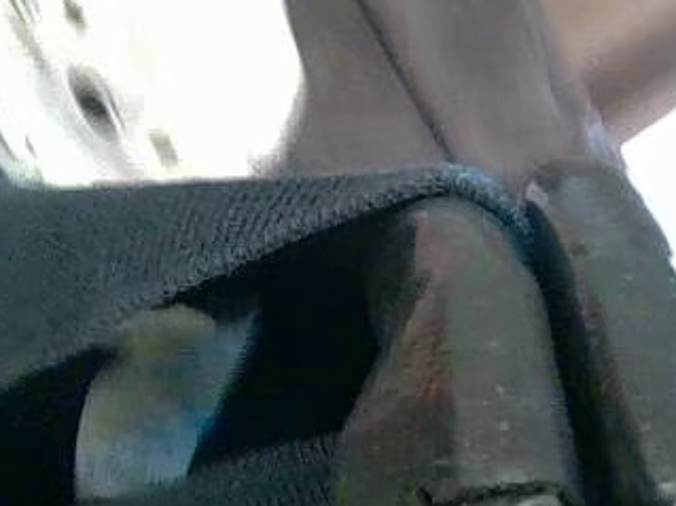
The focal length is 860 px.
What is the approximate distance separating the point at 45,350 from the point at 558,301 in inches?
2.58

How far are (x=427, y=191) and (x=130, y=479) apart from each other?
58mm

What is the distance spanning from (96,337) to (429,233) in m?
0.046

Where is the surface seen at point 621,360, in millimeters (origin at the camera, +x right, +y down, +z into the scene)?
(21, 8, 63)

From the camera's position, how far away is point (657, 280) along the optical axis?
71 millimetres

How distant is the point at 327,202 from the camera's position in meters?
0.091

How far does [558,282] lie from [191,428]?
0.188 ft

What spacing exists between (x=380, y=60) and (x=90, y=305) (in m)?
0.949

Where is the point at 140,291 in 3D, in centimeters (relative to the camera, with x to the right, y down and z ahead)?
(-2.3, 0.4, 10.1)

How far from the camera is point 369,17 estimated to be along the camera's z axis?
1.030 metres

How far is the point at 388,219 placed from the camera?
87mm

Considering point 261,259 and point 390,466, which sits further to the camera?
point 261,259

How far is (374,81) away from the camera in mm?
1016

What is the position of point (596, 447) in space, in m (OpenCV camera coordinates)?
(0.019, 0.014, 0.061)

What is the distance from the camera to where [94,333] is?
10.4 centimetres

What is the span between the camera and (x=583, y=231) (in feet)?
0.260

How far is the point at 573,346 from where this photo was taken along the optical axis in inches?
2.66

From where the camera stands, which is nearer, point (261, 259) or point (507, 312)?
point (507, 312)

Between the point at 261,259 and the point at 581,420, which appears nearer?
the point at 581,420

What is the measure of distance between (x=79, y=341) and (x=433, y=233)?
49 millimetres

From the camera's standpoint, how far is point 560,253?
0.078 m
